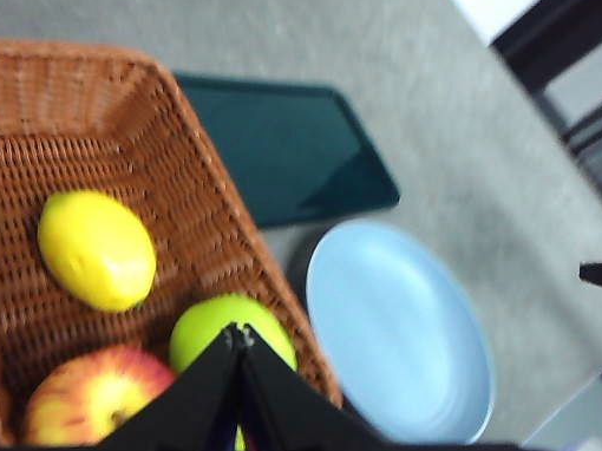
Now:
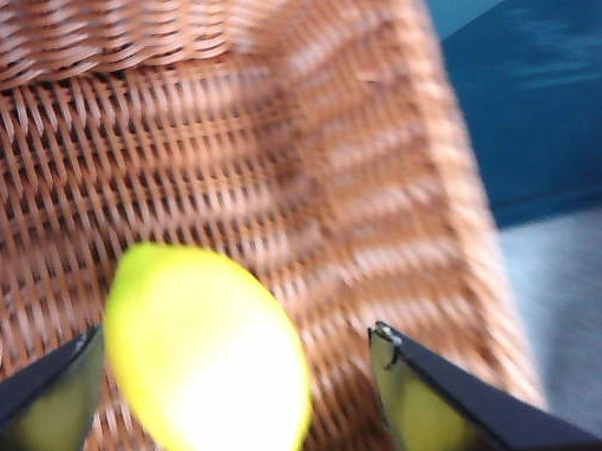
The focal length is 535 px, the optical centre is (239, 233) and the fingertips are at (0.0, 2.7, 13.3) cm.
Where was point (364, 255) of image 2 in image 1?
[180, 224]
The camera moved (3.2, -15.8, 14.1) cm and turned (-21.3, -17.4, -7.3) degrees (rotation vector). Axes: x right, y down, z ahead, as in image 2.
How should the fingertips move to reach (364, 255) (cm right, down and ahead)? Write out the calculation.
In image 1: (180, 224)
Lens distortion: small
Without the rotation = (180, 224) rotated by (21.3, 17.4, 7.3) degrees = (363, 14)
Shift in y = 14 - 255 = -241 px
Pixels from centre = 14 - 233 = -219 px
Depth = (focal length * move down - pixels from centre * move ahead) / shift = (535 * (-15.8) - (-219) * 14.1) / (-241) = (-8453 - (-3087.9)) / (-241) = -5365.1 / (-241) = 22.3 cm
Right of the camera = (x - centre x) * depth / focal length = (364 - 239) * 22.3 / 535 = 5.2 cm
Down from the camera = (y - centre y) * depth / focal length = (255 - 233) * 22.3 / 535 = 0.9 cm
Offset = (right, down, depth) - fingertips = (5.2, 0.9, 22.3) - (0.0, 2.7, 13.3) = (5.2, -1.8, 9.0) cm
Is that point where the fingertips would close? no
